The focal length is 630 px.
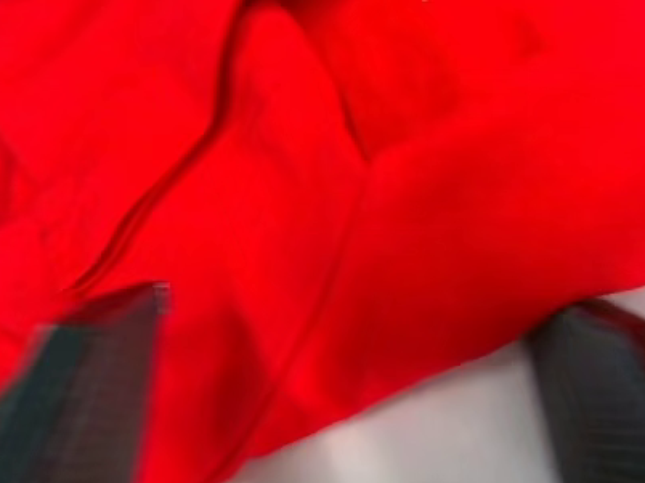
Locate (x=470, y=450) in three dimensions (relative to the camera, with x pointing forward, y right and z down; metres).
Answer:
(0.100, 0.023, 0.033)

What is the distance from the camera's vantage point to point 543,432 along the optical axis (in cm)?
9.4

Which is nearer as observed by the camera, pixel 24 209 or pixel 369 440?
pixel 369 440

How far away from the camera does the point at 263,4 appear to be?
0.124 m

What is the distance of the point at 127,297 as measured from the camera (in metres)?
0.090

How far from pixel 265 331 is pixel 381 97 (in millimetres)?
46

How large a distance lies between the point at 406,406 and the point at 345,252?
28 millimetres

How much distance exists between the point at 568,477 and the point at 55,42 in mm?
155

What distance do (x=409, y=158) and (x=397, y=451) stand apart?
49mm

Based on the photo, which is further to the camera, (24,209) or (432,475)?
(24,209)

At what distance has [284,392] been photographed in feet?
0.360

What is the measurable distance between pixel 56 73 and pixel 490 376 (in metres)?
0.129

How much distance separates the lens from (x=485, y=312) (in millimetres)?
96

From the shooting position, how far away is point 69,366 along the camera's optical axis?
69 millimetres

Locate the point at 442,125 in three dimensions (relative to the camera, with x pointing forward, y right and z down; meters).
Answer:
(0.097, 0.018, -0.018)

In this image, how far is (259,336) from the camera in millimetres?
112

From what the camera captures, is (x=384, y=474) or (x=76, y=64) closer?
(x=384, y=474)

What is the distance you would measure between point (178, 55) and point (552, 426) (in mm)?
102

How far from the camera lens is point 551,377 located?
89 millimetres

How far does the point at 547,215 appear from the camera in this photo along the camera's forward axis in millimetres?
90

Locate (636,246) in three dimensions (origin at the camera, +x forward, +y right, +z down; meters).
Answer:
(0.087, 0.043, 0.001)
